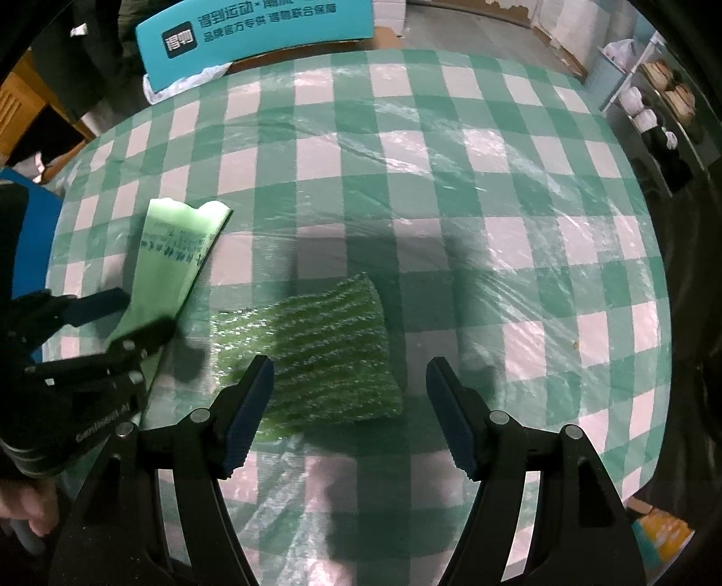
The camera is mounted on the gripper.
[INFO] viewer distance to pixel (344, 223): 168 millimetres
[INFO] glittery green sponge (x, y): (315, 356)
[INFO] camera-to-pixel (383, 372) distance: 147 millimetres
